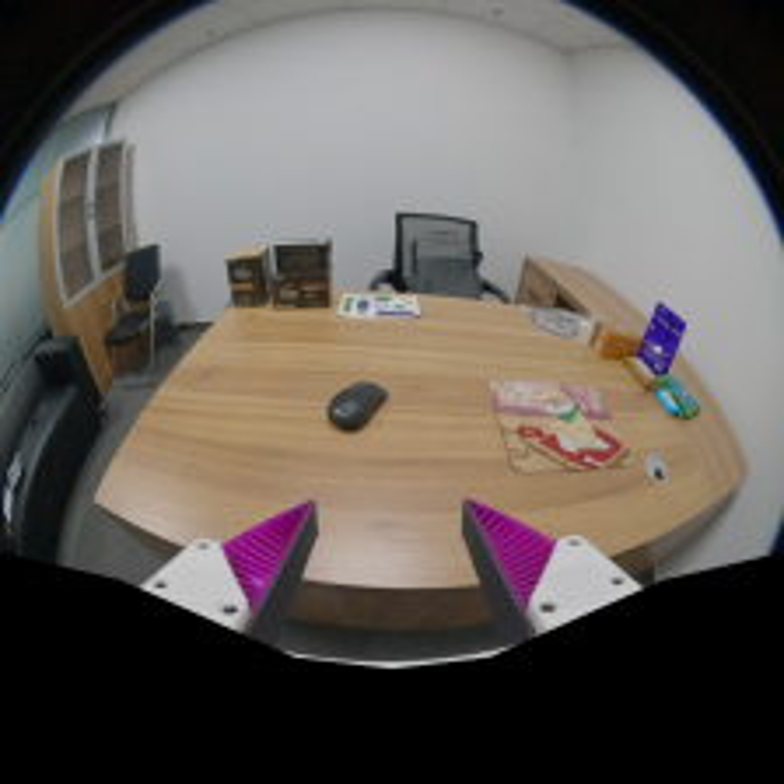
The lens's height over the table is 33.1 cm.
